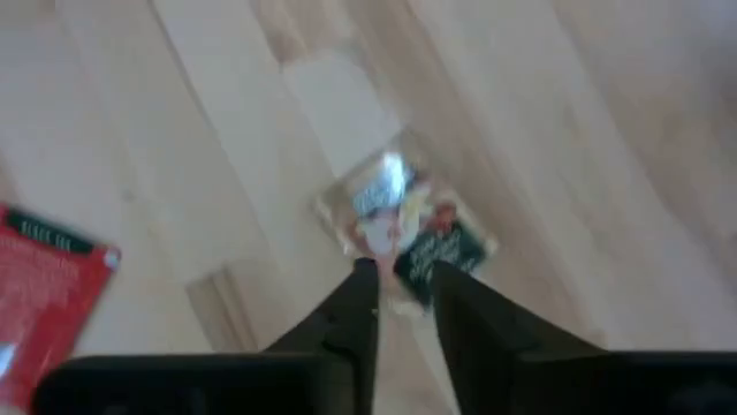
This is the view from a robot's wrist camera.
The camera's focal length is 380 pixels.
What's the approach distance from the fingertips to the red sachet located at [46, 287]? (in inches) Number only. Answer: 1.9
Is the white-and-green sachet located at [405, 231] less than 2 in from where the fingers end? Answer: no
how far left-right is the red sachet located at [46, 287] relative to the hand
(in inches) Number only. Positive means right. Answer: -6.1
